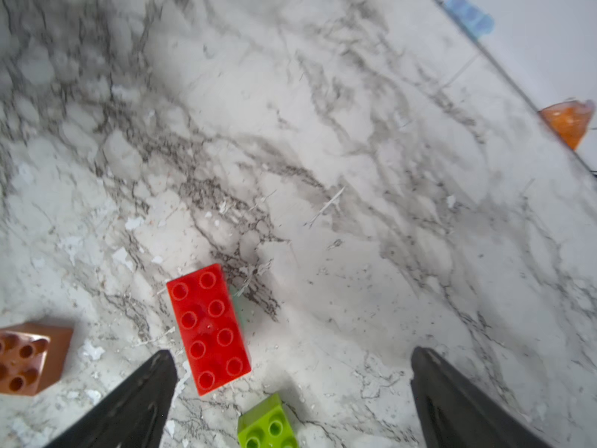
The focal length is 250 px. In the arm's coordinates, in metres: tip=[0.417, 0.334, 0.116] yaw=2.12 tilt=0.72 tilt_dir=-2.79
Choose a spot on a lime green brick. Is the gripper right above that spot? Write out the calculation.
Lime green brick: pixel (262, 428)
Going straight down, the gripper lands at: (267, 327)
Offset right in the image ~ -0.003 m
Offset up in the image ~ -0.055 m
Image right, in the arm's axes = (cos(yaw), sin(yaw)) = (cos(2.12), sin(2.12)) = (-0.522, 0.853)
Image up, in the arm's axes = (-sin(yaw), cos(yaw)) = (-0.853, -0.522)
Move = offset right * image right + offset up * image up = -0.003 * (-0.522, 0.853) + (-0.055) * (-0.853, -0.522) = (0.048, 0.026) m
New position = tip + move = (0.417, 0.334) + (0.048, 0.026) = (0.465, 0.360) m
Distance to move = sqrt(0.048**2 + 0.026**2) = 0.055 m
Lined up (within 0.02 m)? 0.055 >= 0.02, so no
